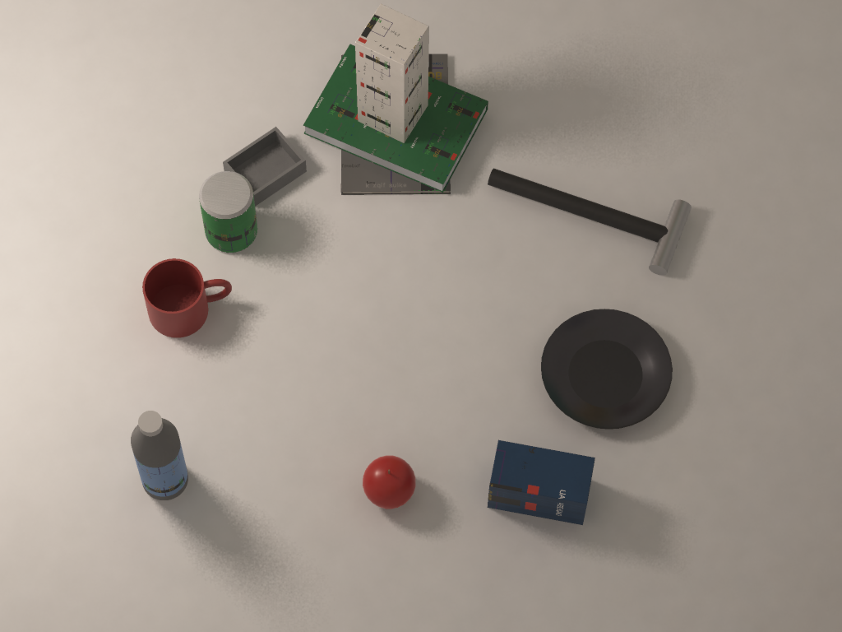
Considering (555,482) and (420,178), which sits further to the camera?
(420,178)

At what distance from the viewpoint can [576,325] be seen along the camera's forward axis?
3.124m

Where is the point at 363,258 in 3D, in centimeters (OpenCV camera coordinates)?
(-8.1, -8.0, 318.5)

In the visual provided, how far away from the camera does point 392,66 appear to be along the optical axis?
3053mm

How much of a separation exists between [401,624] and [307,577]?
0.458 ft

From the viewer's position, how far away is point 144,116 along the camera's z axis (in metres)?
3.281

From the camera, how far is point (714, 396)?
3.099 metres

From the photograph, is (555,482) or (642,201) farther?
(642,201)

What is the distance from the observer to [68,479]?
3.041 metres

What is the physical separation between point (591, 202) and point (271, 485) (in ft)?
1.984

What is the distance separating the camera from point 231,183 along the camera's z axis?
10.201 ft

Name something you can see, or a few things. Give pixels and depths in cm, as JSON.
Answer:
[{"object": "mug", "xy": [179, 297], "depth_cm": 315.3}, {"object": "box", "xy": [540, 482], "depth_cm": 295.7}]

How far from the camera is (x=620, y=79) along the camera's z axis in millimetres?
3313

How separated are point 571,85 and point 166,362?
72.0 cm

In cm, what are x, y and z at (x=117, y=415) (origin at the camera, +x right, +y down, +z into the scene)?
(-41.0, 13.5, 308.1)

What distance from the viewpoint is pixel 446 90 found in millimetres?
3263

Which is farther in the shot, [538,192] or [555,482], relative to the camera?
[538,192]

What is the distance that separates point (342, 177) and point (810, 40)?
0.723 meters
